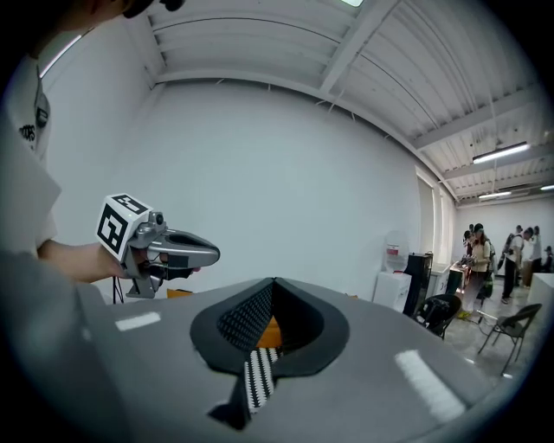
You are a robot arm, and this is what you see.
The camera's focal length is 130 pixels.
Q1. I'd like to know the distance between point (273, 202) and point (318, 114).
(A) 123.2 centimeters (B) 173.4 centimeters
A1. (A) 123.2 centimeters

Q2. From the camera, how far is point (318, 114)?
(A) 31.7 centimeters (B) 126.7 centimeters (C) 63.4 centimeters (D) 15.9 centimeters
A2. (B) 126.7 centimeters

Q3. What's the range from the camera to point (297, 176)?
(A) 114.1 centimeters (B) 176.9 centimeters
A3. (A) 114.1 centimeters

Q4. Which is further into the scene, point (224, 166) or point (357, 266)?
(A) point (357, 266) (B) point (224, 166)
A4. (A) point (357, 266)

